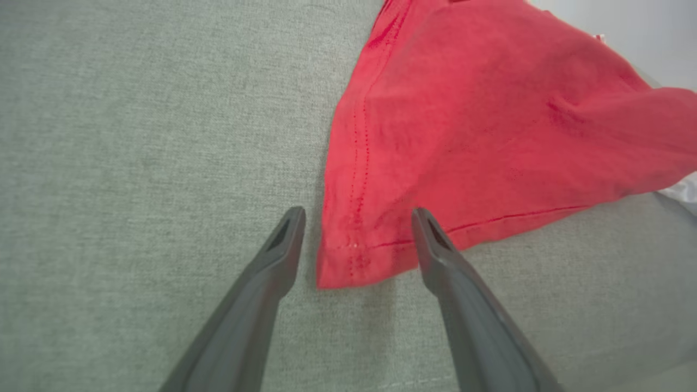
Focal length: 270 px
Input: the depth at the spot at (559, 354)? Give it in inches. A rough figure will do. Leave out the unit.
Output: 5
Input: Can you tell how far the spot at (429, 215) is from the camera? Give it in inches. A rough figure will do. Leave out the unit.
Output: 4
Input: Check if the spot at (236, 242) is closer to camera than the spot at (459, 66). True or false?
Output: true
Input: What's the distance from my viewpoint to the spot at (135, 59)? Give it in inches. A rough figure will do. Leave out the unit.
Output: 5
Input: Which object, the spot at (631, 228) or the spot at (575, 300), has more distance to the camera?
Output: spot at (631, 228)
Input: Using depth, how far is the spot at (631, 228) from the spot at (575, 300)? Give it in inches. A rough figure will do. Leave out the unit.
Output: 3
